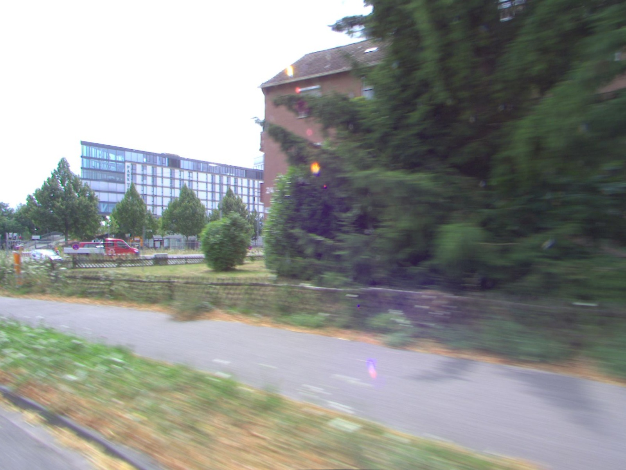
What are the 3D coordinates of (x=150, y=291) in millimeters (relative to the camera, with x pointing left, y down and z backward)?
(3782, 1289, -9258)

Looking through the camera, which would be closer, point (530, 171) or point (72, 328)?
point (530, 171)

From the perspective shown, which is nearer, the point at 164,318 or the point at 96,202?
the point at 164,318

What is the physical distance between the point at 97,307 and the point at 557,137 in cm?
962

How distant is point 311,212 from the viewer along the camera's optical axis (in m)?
12.7

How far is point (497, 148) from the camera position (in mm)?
8079

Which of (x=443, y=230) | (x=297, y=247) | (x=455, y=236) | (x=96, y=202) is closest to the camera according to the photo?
(x=455, y=236)

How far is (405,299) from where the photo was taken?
5626 mm

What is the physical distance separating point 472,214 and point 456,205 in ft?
1.25

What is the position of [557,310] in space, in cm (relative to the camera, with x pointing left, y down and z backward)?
(-294, 87, -442)

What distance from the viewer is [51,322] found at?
7.57 meters

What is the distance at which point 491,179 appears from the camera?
8129 mm

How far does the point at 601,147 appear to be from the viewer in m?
5.68

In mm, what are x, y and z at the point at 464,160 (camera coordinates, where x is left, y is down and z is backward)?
(-3228, -1515, -8010)

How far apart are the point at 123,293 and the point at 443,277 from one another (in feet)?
24.2

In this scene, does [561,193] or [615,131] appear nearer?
[615,131]

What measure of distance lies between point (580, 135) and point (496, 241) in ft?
7.76

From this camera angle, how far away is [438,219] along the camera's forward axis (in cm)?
651

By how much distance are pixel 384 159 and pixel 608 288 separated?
13.4ft

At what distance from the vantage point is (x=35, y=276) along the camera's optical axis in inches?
450

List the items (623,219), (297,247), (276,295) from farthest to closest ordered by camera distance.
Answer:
(297,247)
(623,219)
(276,295)

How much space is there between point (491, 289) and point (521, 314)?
265 centimetres

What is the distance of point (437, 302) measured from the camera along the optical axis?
535 cm
